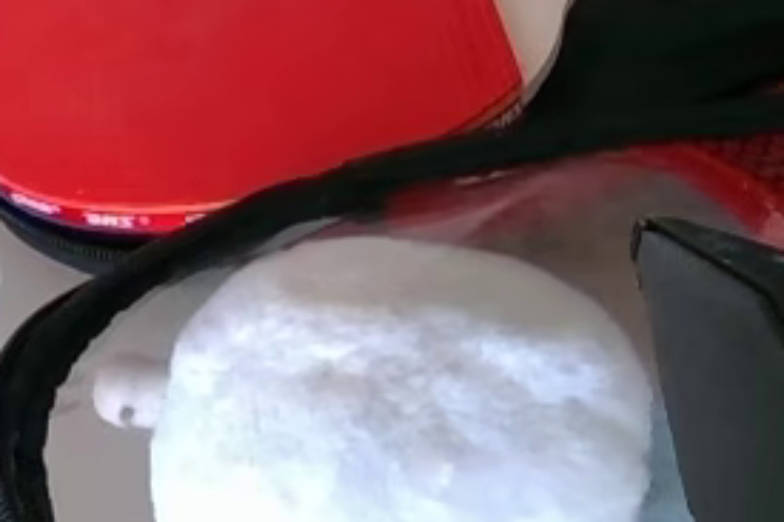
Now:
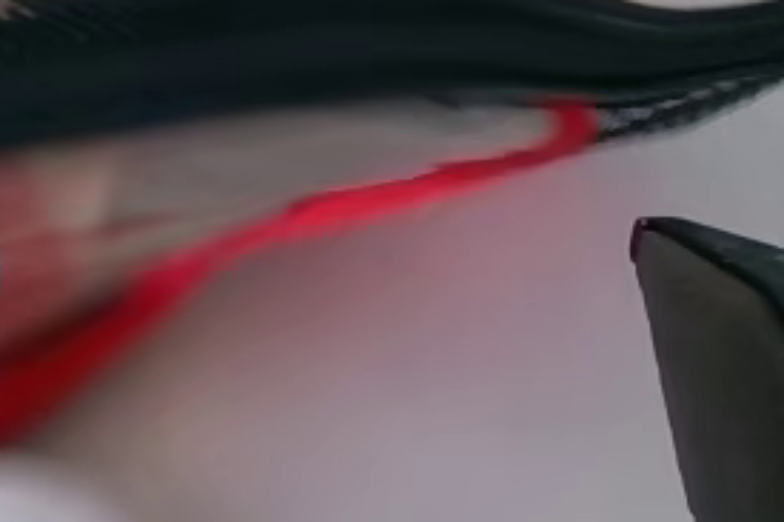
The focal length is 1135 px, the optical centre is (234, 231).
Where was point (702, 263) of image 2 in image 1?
on the gripper
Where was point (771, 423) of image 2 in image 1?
on the gripper
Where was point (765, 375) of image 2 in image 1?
on the gripper
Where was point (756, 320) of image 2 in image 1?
on the gripper
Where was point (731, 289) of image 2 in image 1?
on the gripper
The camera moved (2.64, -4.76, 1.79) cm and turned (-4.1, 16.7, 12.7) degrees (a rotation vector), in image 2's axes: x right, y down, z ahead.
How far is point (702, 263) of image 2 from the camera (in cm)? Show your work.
Match in image 1: it moves with the camera, so can't triangulate
Depth by eye ≈ 11.0 cm
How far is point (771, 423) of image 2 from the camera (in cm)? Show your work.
Match in image 1: it moves with the camera, so can't triangulate
Depth by eye ≈ 9.6 cm
